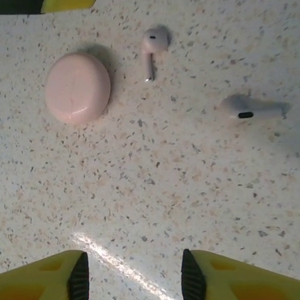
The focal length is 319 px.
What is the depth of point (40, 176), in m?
0.242
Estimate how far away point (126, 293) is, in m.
0.207
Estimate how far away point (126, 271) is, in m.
0.208
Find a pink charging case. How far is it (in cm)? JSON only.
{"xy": [78, 88], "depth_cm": 20.6}
